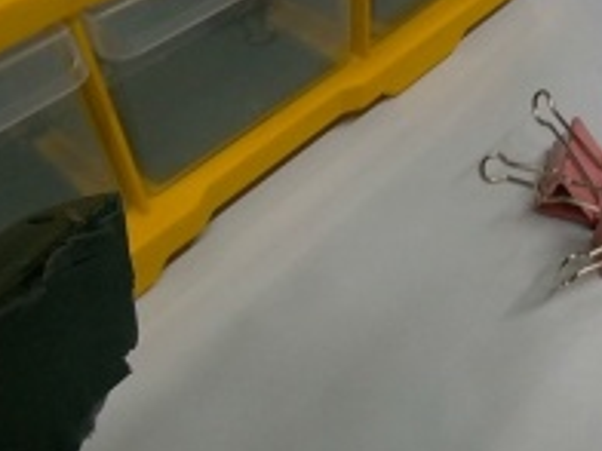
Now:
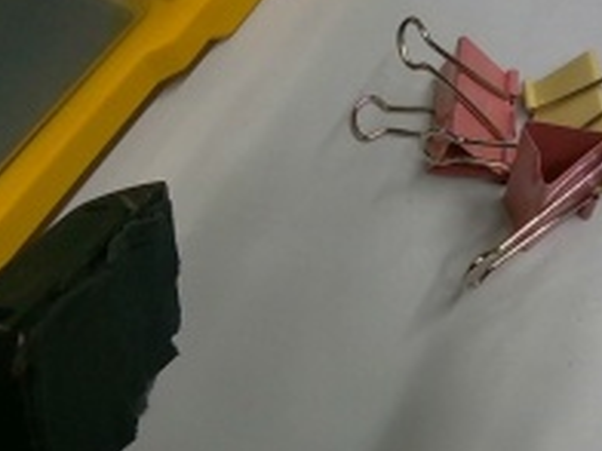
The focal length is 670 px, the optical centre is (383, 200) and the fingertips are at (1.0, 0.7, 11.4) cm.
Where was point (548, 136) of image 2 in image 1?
out of view
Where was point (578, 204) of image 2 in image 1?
out of view
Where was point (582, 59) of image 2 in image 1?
out of view
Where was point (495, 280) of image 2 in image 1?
[578, 292]
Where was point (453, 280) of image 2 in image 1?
[545, 285]
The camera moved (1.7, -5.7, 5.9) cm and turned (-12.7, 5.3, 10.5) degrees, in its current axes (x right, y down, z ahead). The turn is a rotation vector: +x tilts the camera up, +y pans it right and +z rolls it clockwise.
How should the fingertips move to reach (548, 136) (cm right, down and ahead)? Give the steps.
Same point in image 1: out of view, so can't triangulate
Depth ~ 17.8 cm
Right of the camera = (x - centre x) * depth / focal length = (548 - 383) * 17.8 / 670 = 4.4 cm
Down from the camera = (y - centre y) * depth / focal length = (136 - 200) * 17.8 / 670 = -1.7 cm
From the fingertips = (right, down, depth) - fingertips = (4.4, -1.7, 17.8) - (1.0, 0.7, 11.4) = (3.4, -2.4, 6.4) cm
Between the fingers? no
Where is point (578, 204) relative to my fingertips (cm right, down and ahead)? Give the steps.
Same point in image 1: out of view, so can't triangulate
Depth ~ 19.8 cm
Right of the camera = (x - centre x) * depth / focal length = (578 - 383) * 19.8 / 670 = 5.8 cm
Down from the camera = (y - centre y) * depth / focal length = (204 - 200) * 19.8 / 670 = 0.1 cm
From the fingertips = (right, down, depth) - fingertips = (5.8, 0.1, 19.8) - (1.0, 0.7, 11.4) = (4.8, -0.6, 8.4) cm
Between the fingers? no
